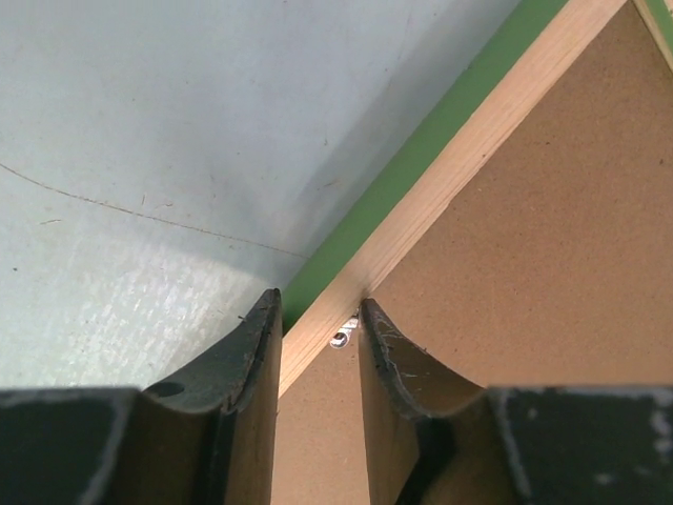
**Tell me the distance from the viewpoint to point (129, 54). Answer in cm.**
11.5

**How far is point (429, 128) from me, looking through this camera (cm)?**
14.2

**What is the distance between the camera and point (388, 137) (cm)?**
14.5

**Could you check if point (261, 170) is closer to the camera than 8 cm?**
No

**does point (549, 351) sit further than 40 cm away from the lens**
No

